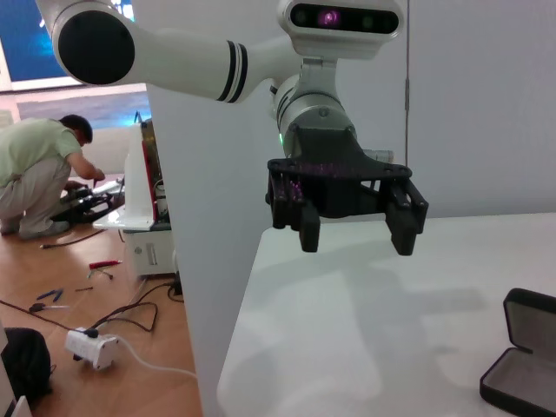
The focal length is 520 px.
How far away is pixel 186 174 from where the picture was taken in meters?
0.84

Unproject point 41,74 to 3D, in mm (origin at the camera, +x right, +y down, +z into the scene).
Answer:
(-1937, -1085, 4242)

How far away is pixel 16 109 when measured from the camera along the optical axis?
4.12m

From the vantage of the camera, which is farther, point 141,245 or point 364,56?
point 141,245

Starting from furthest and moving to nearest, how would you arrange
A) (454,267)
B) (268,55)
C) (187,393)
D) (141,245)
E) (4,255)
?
1. (4,255)
2. (141,245)
3. (187,393)
4. (454,267)
5. (268,55)

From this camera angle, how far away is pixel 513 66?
2.397 feet

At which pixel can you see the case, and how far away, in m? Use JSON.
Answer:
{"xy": [521, 356], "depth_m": 0.443}

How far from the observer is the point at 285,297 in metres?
0.57

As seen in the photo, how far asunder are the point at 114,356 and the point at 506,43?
155.4 cm

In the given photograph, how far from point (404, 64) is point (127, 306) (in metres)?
1.71

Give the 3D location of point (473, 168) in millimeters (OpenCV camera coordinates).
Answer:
(283, -63, 791)

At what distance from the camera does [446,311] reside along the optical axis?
1.717 feet

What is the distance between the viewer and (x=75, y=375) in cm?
171.7

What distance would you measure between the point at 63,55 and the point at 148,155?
5.201 feet

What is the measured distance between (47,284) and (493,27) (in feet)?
7.58

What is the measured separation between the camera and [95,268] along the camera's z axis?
2582mm

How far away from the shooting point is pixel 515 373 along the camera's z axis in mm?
424

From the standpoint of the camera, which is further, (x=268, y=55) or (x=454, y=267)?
(x=454, y=267)
